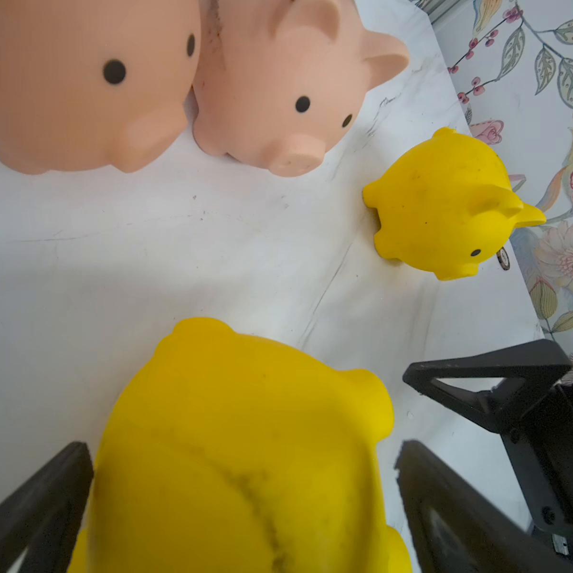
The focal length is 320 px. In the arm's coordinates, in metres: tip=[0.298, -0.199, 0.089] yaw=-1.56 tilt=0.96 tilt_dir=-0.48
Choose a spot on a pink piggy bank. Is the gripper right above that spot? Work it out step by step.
Pink piggy bank: at (67, 78)
Spot straight below the gripper: (157, 437)
Offset right in the picture ≈ -0.063 m
Offset up in the picture ≈ 0.101 m
Picture right, in the arm's axes = (cos(yaw), sin(yaw)) = (cos(-1.56), sin(-1.56)) = (0.011, -1.000)
Picture up, in the arm's axes = (-sin(yaw), cos(yaw)) = (1.000, 0.011)
Move = offset right × picture right + offset up × picture up = -0.063 × (0.011, -1.000) + 0.101 × (1.000, 0.011) = (0.100, 0.064) m
Goal = tip + move = (0.298, -0.199) + (0.100, 0.064) = (0.398, -0.135) m
Distance to move = √(0.100² + 0.064²) = 0.119 m
Lined up (within 0.02 m)? 0.119 ≥ 0.02, so no
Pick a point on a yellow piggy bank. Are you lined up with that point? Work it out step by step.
Yellow piggy bank: at (446, 201)
Spot straight below the gripper: (157, 437)
Offset right in the picture ≈ 0.191 m
Offset up in the picture ≈ 0.151 m
Picture right, in the arm's axes = (cos(yaw), sin(yaw)) = (cos(-1.56), sin(-1.56)) = (0.011, -1.000)
Picture up, in the arm's axes = (-sin(yaw), cos(yaw)) = (1.000, 0.011)
Move = offset right × picture right + offset up × picture up = 0.191 × (0.011, -1.000) + 0.151 × (1.000, 0.011) = (0.153, -0.189) m
Goal = tip + move = (0.298, -0.199) + (0.153, -0.189) = (0.451, -0.388) m
Distance to move = √(0.153² + (-0.189)²) = 0.243 m
Lined up (within 0.02 m)? 0.243 ≥ 0.02, so no
